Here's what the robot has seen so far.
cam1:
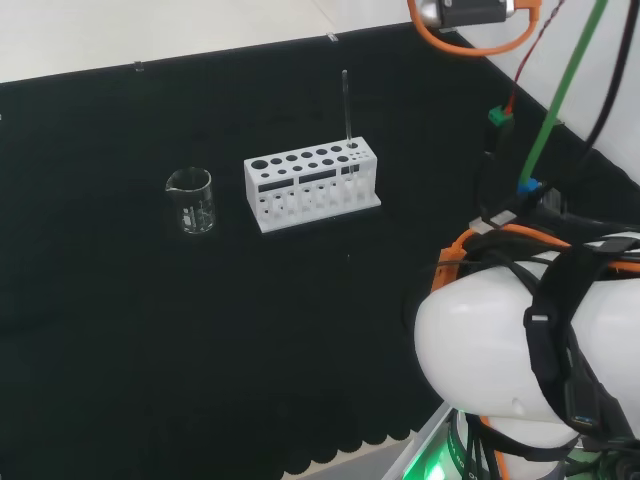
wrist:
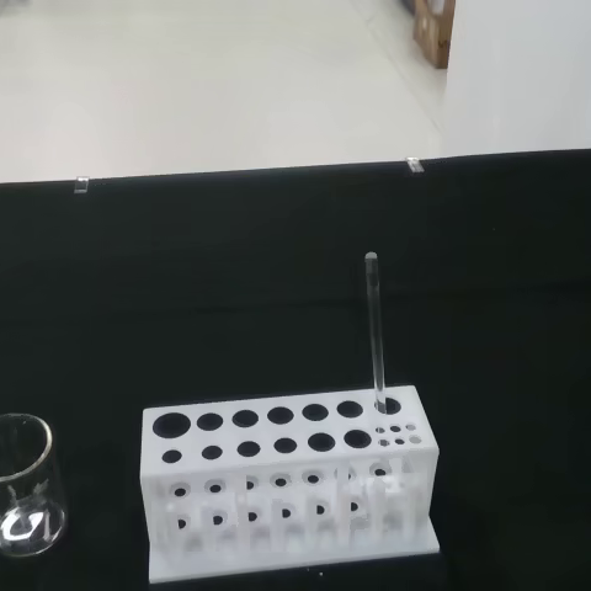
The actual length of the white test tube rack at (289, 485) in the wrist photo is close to 227 millimeters.
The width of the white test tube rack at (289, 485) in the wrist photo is 132 millimeters.
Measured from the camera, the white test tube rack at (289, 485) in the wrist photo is 592 millimeters away.
